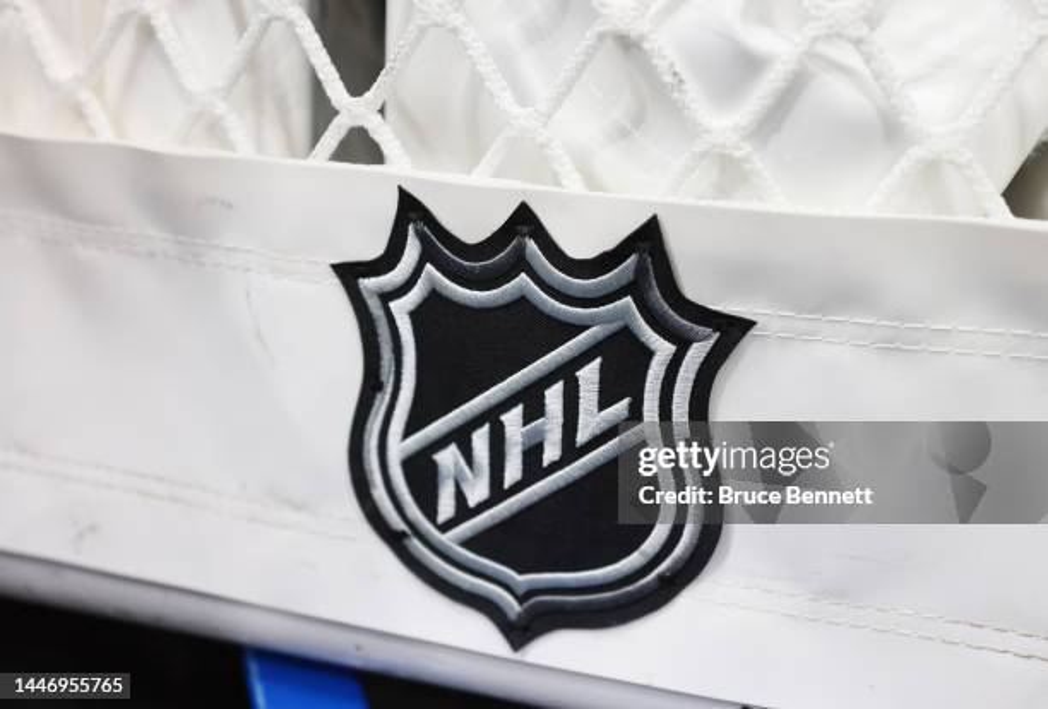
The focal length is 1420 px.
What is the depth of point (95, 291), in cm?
36.1
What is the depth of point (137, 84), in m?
0.353
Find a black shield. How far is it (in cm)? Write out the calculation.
Location: (526, 417)
Edges: (403, 190), (577, 625)
Apparent size = √((577 − 403)² + (625 − 190)²) = 469 px
True size ≈ 11.0 cm
Depth = focal length × true size / apparent size = 1420 × 11.0 / 469 = 33.3 cm
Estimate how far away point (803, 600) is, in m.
0.324
